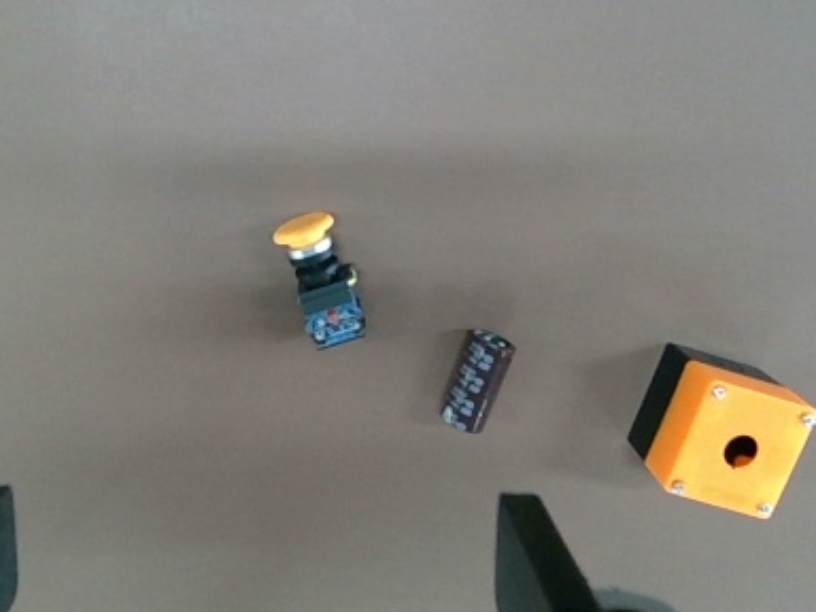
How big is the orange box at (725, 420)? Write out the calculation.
Actual size ≈ 9.3 cm
Edges: (692, 499), (749, 366)
Apparent size = √((749 - 692)² + (499 - 366)²) = 145 px
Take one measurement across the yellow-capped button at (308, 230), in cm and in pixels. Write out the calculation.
Actual size ≈ 3.9 cm
Edges: (273, 239), (332, 224)
Apparent size = √((332 - 273)² + (239 - 224)²) = 61 px
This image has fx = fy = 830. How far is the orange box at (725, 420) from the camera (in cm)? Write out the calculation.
Depth = focal length × actual size / apparent size = 830 × 9.3 / 145 = 53.2 cm
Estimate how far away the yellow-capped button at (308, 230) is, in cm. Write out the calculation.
Depth = focal length × actual size / apparent size = 830 × 3.9 / 61 = 53.1 cm
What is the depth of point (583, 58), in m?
0.504
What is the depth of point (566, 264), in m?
0.533
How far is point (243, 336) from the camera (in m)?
0.542
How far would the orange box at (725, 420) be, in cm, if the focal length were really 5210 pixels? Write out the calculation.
Depth = focal length × actual size / apparent size = 5210 × 9.3 / 145 = 334.2 cm
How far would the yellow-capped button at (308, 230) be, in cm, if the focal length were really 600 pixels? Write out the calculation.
Depth = focal length × actual size / apparent size = 600 × 3.9 / 61 = 38.4 cm
